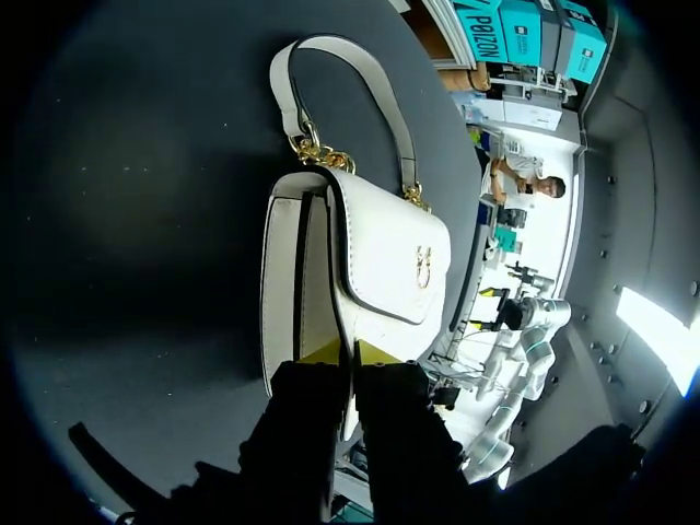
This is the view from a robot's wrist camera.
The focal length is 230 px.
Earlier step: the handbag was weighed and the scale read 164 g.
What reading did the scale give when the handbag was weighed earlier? The scale read 164 g.
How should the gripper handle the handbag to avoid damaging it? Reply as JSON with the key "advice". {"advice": "Grip it gently and evenly, and avoid scratching the surface or snagging the strap and chain links."}
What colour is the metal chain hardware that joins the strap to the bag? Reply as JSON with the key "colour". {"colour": "gold"}
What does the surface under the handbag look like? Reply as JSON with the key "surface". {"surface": "a dark, flat, plain tabletop"}
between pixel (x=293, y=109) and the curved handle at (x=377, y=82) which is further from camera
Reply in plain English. In this photo, of pixel (x=293, y=109) and the curved handle at (x=377, y=82), the more distant one is the curved handle at (x=377, y=82).
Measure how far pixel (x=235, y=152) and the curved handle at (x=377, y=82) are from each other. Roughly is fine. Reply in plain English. The distance separating pixel (x=235, y=152) and the curved handle at (x=377, y=82) is roughly 5 inches.
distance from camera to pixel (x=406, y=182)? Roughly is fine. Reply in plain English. The estimated depth of pixel (x=406, y=182) from the camera is 9 inches.
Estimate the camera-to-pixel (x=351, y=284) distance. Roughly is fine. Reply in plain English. Relative to the camera, pixel (x=351, y=284) sits at a depth of 4 inches.
